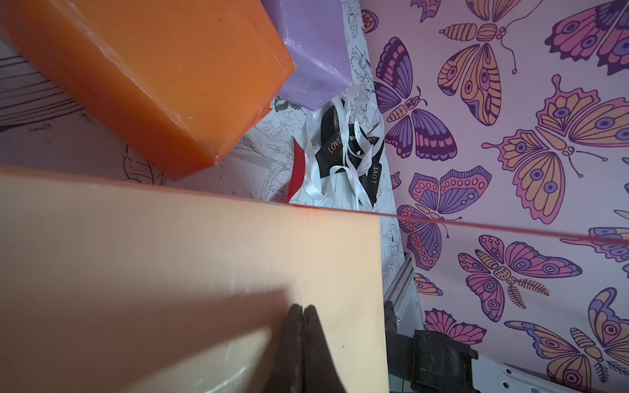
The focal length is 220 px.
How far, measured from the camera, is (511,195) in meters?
0.49

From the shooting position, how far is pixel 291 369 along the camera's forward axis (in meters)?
0.06

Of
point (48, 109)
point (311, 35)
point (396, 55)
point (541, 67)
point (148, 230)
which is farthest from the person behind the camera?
point (396, 55)

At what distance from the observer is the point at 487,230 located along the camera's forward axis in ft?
1.75

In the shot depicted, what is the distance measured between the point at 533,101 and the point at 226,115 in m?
0.61

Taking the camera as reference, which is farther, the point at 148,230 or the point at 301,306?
the point at 301,306

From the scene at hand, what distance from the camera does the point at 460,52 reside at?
1.653 ft

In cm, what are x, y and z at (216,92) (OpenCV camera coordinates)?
(-5.7, -6.1, 14.4)

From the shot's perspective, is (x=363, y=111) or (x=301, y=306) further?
(x=363, y=111)

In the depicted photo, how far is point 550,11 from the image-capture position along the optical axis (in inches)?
16.27

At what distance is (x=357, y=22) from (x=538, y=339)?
83.3 centimetres

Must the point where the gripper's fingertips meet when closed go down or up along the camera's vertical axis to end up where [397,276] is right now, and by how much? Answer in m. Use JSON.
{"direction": "down", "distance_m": 0.152}

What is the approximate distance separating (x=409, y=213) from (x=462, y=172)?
169mm

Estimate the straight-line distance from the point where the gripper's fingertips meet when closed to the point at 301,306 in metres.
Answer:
0.008

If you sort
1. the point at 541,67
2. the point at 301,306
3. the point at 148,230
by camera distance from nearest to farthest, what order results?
the point at 148,230 < the point at 301,306 < the point at 541,67

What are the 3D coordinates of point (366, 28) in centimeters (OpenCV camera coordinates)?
(17.6, -43.3, 62.1)

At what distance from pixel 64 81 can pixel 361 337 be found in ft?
0.76

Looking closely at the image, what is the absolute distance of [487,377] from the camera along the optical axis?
305 millimetres

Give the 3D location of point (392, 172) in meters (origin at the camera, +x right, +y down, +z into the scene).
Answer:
(0.263, -0.055, 0.651)

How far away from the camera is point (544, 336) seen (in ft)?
1.67

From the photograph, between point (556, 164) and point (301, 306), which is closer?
point (301, 306)

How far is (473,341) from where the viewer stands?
602mm

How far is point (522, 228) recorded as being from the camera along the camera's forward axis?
494 mm

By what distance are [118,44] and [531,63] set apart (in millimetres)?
662

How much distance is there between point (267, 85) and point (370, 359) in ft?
0.65

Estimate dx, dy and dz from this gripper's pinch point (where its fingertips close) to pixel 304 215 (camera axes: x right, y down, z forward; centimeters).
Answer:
(0.0, -4.0, 1.0)

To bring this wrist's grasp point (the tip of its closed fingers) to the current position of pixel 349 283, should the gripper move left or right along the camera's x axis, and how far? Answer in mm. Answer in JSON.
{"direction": "right", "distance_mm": 27}
